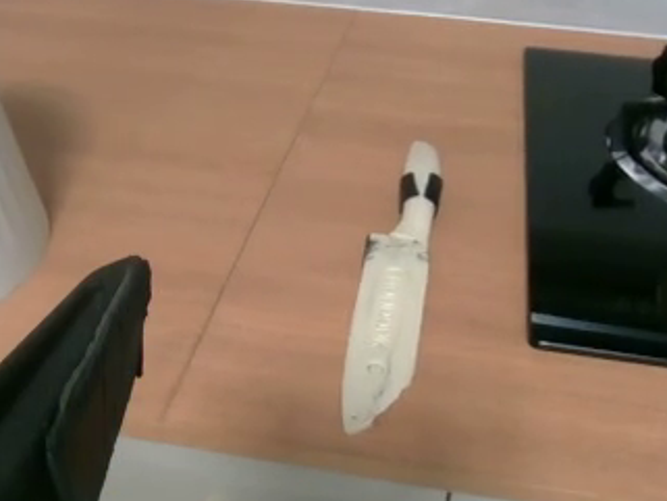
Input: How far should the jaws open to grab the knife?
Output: roughly 40mm
